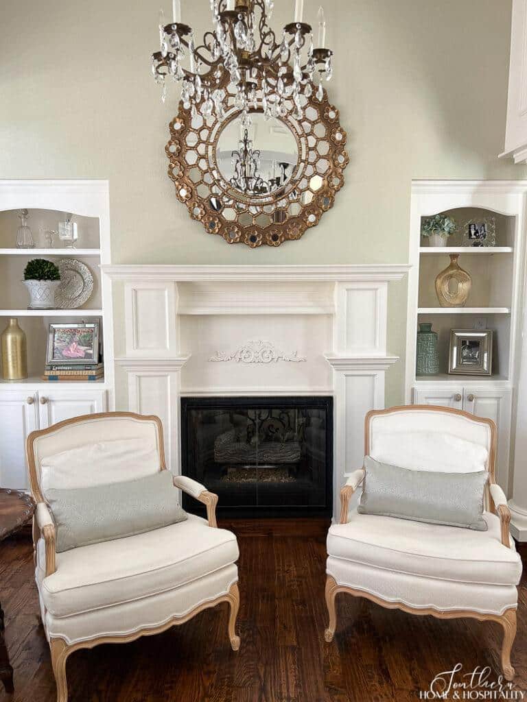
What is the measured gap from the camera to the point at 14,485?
3.49 meters

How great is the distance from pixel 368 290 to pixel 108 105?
6.08 feet

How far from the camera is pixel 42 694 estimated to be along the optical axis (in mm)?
2113

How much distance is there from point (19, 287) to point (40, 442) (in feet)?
5.19

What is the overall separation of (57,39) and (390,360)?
266 centimetres

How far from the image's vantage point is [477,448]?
2.67 m

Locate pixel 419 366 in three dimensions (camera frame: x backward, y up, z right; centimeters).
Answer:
(-367, -10, 102)

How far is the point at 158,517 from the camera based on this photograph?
2445 millimetres

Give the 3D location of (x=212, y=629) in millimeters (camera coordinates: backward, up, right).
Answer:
(-2520, -1248, -229)

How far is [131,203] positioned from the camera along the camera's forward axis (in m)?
3.33

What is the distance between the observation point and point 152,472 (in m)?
2.69

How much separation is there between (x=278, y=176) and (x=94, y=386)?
1.69m

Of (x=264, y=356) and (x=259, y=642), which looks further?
(x=264, y=356)

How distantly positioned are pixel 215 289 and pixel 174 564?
5.62 ft

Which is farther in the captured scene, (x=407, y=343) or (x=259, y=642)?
(x=407, y=343)

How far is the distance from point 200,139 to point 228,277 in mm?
850

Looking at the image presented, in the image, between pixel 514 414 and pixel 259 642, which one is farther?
pixel 514 414

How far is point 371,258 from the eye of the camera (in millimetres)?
3404

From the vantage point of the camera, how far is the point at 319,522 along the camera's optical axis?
353cm

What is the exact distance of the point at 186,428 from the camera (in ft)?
11.5

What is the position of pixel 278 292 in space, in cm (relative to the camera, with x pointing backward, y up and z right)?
(-341, 36, 9)
